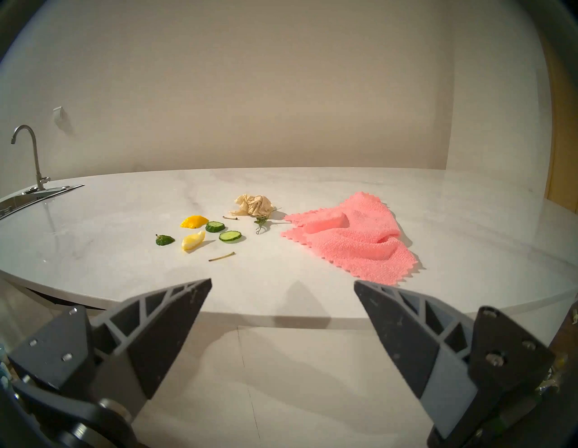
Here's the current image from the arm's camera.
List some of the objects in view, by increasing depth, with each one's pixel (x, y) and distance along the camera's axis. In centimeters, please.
yellow pepper piece: [190, 242], 25.7 cm
pink cloth: [359, 235], 26.2 cm
cucumber slice: [229, 236], 27.8 cm
cucumber slice: [211, 226], 30.0 cm
yellow pepper piece: [193, 221], 32.0 cm
crumpled beige paper: [258, 206], 34.7 cm

